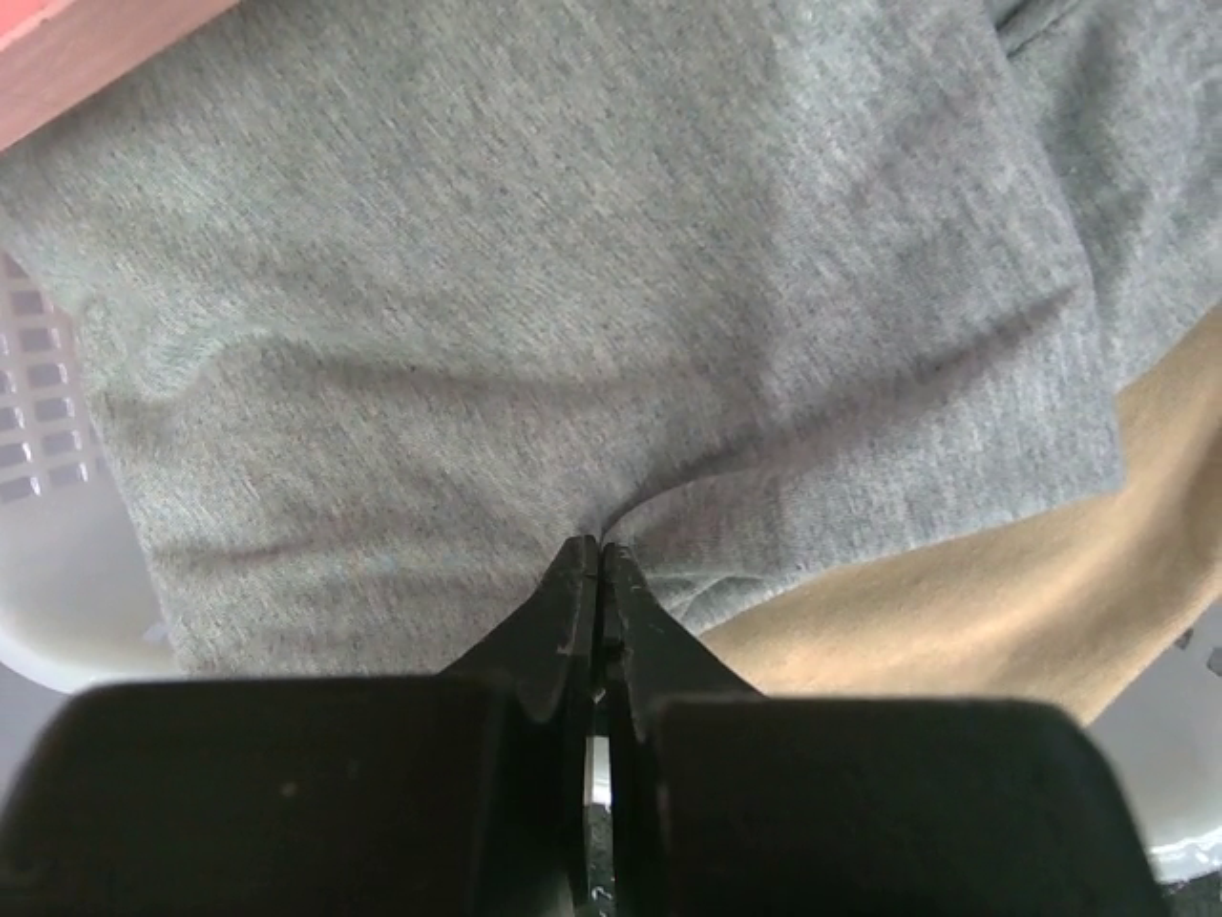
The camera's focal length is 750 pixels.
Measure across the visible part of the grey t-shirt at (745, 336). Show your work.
Physical span ≈ 23.5 cm
Opposite edges: (81, 336), (1177, 336)
Span in the image = 1177 − 81 = 1096 px
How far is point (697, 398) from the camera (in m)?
0.144
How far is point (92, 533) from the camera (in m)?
0.218
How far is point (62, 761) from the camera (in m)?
0.032
